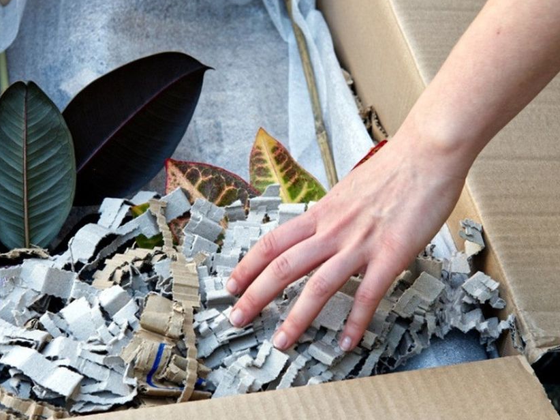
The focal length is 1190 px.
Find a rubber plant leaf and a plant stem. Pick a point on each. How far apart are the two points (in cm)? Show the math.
Rubber plant leaf: at (26, 168), depth ≈ 90.1 cm
Plant stem: at (310, 82), depth ≈ 108.3 cm
Offset across the image ≈ 24.0 cm
Depth offset = 108.3 − 90.1 = 18.2 cm
Distance = √(offset across the image² + depth offset²) = √(24.0² + 18.2²) = 30.1 cm
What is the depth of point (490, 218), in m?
0.821
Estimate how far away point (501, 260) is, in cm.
80.3
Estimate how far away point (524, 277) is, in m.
0.794
